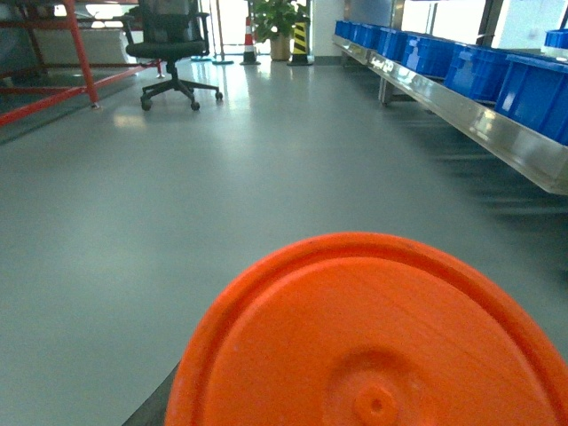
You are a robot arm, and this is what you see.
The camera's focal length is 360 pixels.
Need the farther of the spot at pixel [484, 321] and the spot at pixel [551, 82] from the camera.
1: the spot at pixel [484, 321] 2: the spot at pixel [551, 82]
2

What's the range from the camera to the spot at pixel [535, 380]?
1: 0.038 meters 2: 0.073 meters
2

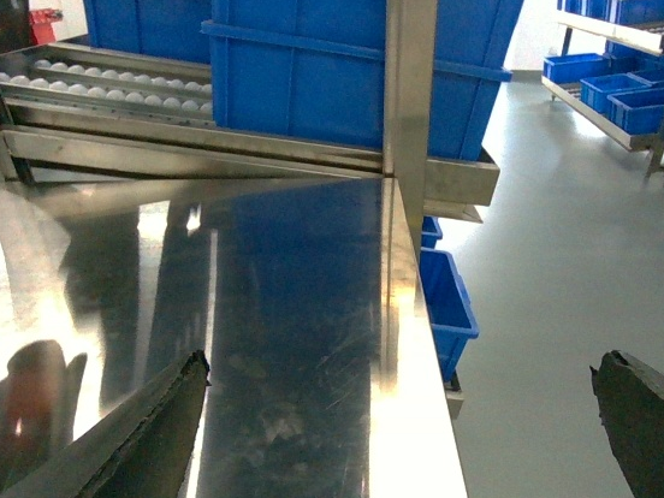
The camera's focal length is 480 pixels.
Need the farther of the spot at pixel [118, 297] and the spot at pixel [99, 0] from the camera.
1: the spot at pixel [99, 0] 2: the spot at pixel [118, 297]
1

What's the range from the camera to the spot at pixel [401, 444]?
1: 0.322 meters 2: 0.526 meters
1

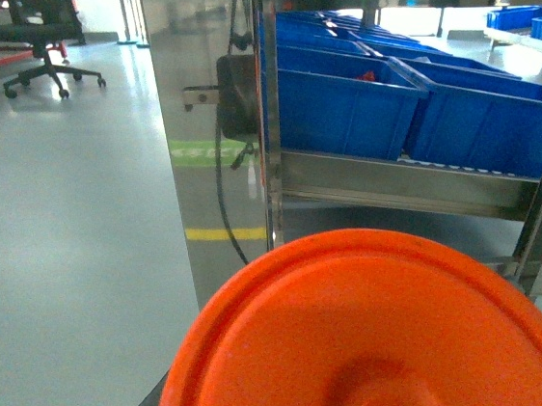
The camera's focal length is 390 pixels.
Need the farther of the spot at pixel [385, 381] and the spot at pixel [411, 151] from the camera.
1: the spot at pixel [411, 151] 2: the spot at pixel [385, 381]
1

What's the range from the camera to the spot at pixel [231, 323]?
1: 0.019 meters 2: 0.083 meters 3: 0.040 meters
2

